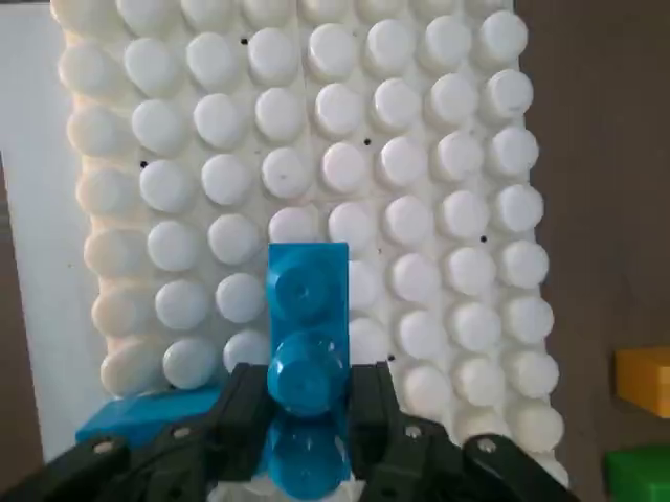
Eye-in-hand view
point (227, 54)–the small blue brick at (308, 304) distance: 152 millimetres.
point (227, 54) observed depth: 210 millimetres.
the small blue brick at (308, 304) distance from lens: 131 millimetres.
